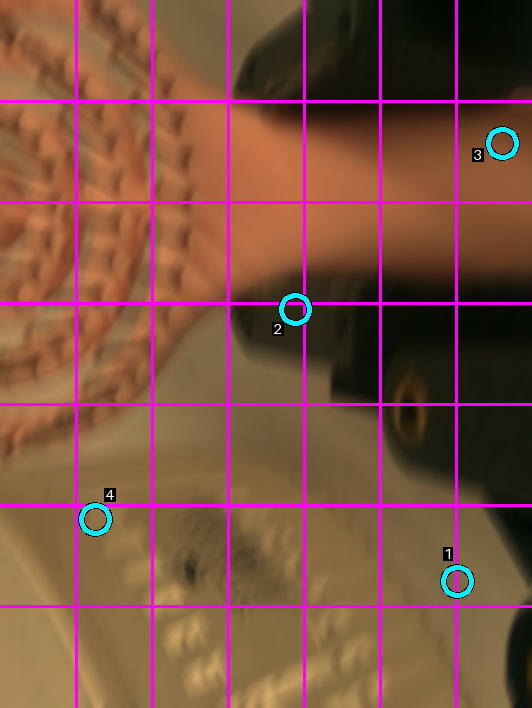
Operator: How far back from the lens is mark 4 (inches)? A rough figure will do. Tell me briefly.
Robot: Looks like 7 inches.
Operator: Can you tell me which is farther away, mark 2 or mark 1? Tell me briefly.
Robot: Farther: mark 1
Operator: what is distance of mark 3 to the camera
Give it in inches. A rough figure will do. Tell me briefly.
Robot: 3 inches.
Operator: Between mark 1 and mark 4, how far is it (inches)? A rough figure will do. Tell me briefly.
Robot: Just about 4 inches.
